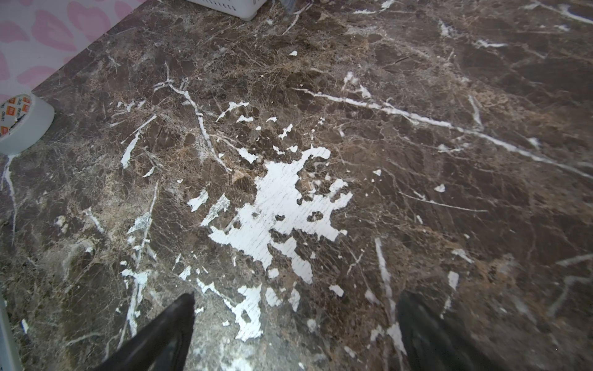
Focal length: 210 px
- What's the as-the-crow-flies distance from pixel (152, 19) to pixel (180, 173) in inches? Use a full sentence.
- Pixel (180, 173) lies at a distance from pixel (152, 19) of about 13.0in.
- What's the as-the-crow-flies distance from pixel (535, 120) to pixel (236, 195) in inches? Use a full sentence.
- Pixel (236, 195) lies at a distance from pixel (535, 120) of about 11.2in.
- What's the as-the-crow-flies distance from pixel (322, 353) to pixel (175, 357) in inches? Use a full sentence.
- Pixel (175, 357) lies at a distance from pixel (322, 353) of about 4.3in.
